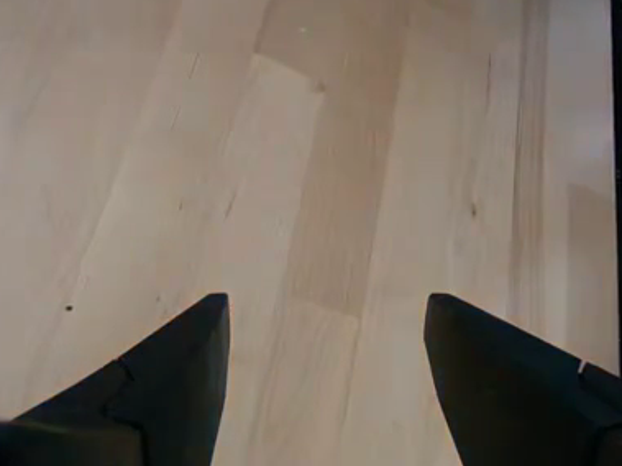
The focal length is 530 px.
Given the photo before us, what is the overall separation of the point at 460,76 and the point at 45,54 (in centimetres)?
26.0

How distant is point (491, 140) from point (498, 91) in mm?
42

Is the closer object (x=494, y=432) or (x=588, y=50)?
(x=494, y=432)

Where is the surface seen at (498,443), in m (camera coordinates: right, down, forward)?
(0.028, 0.031, 0.082)

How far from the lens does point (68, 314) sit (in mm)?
226

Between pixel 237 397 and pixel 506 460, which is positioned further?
pixel 237 397

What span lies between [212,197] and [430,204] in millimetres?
134

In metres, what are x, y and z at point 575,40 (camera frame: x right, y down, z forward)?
(0.208, -0.153, 0.434)

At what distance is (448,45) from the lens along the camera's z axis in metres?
0.371

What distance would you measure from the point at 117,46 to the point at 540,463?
0.874 ft

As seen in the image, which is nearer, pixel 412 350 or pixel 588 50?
pixel 412 350

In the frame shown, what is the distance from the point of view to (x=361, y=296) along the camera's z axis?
11.48 inches

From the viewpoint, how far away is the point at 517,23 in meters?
0.410

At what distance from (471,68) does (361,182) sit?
13.4cm

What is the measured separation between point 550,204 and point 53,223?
30.7 centimetres

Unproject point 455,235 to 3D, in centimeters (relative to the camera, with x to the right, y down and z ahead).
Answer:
(8.5, 0.1, 32.6)

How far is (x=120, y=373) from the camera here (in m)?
0.070

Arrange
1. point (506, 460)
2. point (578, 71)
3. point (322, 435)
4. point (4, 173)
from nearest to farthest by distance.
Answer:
point (506, 460) < point (4, 173) < point (322, 435) < point (578, 71)

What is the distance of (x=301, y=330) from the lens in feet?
0.893

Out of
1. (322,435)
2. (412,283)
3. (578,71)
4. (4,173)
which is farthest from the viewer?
(578,71)

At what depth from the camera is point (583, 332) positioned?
34.4 centimetres

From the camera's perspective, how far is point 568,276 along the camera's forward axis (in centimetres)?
35.4

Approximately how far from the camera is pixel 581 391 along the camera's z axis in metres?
0.069
